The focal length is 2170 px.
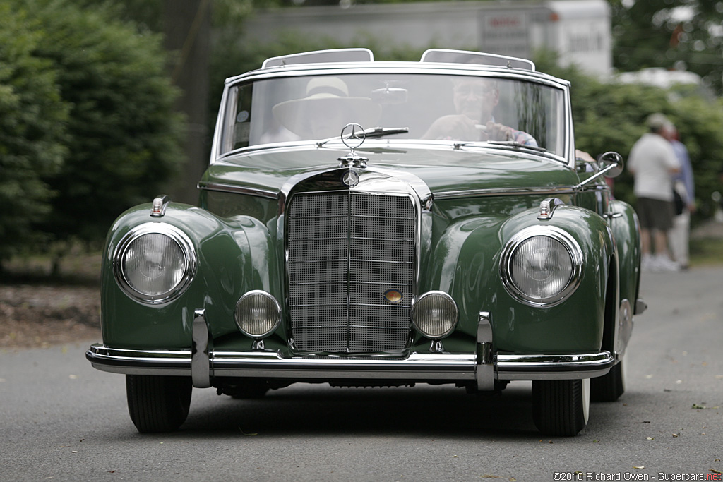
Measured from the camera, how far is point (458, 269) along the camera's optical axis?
9727 mm

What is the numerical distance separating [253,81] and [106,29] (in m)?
12.5

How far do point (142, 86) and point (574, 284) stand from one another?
641 inches

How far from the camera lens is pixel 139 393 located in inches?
404

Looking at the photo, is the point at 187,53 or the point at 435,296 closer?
the point at 435,296

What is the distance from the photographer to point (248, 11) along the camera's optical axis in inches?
1649

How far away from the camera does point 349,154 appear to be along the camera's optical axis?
10.5 meters

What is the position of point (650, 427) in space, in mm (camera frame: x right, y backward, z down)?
(1451, -10898, 936)

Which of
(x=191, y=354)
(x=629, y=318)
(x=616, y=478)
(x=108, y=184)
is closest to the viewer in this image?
(x=616, y=478)

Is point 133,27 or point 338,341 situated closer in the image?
point 338,341

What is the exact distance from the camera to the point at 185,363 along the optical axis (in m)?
9.57

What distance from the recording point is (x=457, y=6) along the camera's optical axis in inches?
1517

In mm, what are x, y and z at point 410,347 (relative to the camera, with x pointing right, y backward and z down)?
(220, -9727, 478)

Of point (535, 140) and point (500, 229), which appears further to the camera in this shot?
point (535, 140)

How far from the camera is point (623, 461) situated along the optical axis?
29.0 feet

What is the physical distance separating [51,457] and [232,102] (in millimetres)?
4250

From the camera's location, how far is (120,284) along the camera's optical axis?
969 centimetres

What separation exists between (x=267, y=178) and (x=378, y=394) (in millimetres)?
3529

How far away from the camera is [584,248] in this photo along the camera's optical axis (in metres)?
9.38

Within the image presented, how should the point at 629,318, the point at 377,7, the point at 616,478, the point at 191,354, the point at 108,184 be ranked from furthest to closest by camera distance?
1. the point at 377,7
2. the point at 108,184
3. the point at 629,318
4. the point at 191,354
5. the point at 616,478

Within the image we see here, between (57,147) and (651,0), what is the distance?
53.9m

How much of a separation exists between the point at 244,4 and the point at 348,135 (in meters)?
30.3

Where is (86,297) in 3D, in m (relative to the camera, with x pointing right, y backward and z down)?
(-2.89, -22.80, 0.59)
